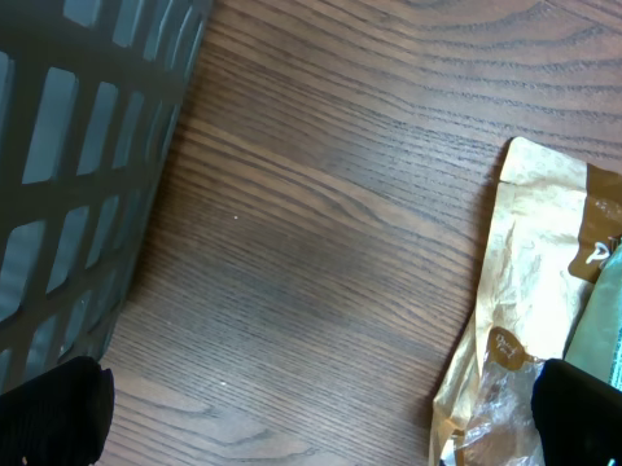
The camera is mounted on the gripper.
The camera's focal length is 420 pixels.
The spot at pixel (123, 354) and the spot at pixel (277, 155): distance? Give it in cm.

~15.7 centimetres

Estimate the camera's range to the spot at pixel (110, 149). Give it in cm.

~13.1 centimetres

Is the camera closer to the spot at pixel (506, 57) than to the spot at pixel (123, 354)?

Yes

How far from the camera would you say the spot at pixel (277, 155) is? Give it in cm.

~23.3 centimetres

From where this photo was taken, how far away is the spot at pixel (135, 376)? Give it in cm.

~26.4 centimetres

Find the distance between the spot at pixel (206, 429) and the camera. Give it in cm.

~26.8 centimetres

